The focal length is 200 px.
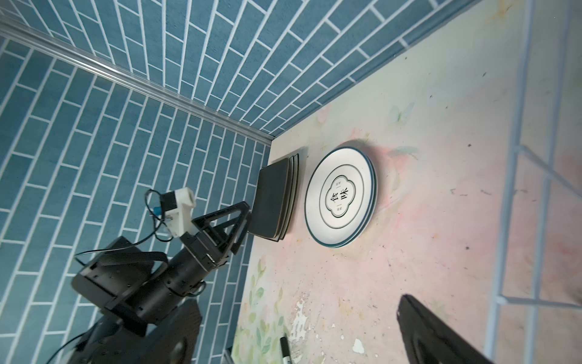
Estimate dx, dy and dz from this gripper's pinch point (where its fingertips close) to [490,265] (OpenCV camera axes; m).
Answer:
(0.198, 0.020, 0.113)

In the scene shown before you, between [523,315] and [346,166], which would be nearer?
[523,315]

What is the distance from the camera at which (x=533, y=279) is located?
0.177 m

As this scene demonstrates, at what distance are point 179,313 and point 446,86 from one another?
1.234 feet

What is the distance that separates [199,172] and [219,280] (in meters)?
0.358

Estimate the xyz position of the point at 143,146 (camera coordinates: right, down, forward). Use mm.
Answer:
(-471, -128, 630)

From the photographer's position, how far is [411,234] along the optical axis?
0.917ft

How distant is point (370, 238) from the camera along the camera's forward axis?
33.3 cm

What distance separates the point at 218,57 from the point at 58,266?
2.065 feet

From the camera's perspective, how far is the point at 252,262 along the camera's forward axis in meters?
0.690

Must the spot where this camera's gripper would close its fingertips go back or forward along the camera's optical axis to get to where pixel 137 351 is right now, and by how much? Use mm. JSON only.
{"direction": "back", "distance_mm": 28}

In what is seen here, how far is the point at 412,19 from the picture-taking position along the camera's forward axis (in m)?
0.340

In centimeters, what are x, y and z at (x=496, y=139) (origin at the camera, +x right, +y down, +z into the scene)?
(22.3, -5.4, 22.7)

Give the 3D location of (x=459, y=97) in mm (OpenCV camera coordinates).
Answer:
(216, -115, 270)

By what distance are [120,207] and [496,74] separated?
2.746 ft

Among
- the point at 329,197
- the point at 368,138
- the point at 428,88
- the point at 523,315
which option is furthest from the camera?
the point at 329,197

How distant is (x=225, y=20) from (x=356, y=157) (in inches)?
14.06

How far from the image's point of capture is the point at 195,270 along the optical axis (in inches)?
11.17

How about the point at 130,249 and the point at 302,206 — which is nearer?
the point at 130,249

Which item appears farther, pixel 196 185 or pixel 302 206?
pixel 196 185

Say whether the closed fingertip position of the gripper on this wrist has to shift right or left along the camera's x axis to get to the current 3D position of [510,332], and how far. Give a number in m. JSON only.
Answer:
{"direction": "right", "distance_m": 0.196}

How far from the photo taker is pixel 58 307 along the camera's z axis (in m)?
0.507

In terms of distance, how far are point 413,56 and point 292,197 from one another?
358 mm

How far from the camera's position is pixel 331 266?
390 mm

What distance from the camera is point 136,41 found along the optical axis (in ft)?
1.615

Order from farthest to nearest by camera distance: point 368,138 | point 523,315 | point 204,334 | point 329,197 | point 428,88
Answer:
point 204,334, point 329,197, point 368,138, point 428,88, point 523,315

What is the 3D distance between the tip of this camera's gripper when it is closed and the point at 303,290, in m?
0.375
